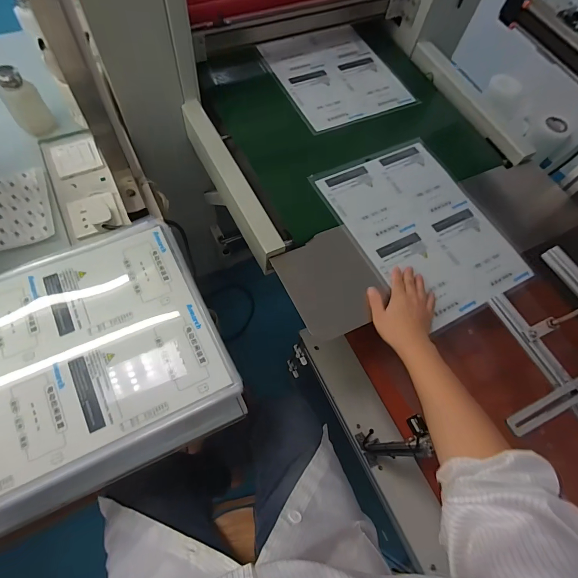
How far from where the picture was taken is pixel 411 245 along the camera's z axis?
65.5cm

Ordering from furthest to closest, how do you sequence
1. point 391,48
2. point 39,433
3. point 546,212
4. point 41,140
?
point 391,48, point 546,212, point 41,140, point 39,433

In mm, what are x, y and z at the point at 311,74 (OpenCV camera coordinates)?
(50, -518, 868)

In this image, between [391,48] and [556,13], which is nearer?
[556,13]

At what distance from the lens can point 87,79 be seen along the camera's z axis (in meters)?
0.51

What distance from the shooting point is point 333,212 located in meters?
0.66

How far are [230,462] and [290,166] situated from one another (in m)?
0.82

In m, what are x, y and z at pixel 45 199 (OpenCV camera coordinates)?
(-0.463, -0.166, 0.623)

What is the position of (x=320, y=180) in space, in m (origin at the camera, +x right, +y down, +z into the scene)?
(0.060, -0.214, 0.697)

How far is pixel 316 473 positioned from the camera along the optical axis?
53.4 centimetres

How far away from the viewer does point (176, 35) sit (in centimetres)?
62.9

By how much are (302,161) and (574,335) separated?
0.76 metres

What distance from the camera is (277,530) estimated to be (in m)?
0.42

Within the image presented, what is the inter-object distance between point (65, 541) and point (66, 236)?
1.22 metres

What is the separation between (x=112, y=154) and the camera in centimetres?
60.7

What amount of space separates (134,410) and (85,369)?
8.4cm

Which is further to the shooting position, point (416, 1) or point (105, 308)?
point (416, 1)

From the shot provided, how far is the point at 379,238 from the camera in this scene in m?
0.65

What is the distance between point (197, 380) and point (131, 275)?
7.26 inches

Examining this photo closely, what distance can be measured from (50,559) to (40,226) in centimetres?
123.9

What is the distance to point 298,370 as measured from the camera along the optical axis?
43.20 inches

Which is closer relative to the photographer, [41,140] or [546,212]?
[41,140]

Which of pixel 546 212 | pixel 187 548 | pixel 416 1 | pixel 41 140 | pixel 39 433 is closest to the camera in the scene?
pixel 39 433
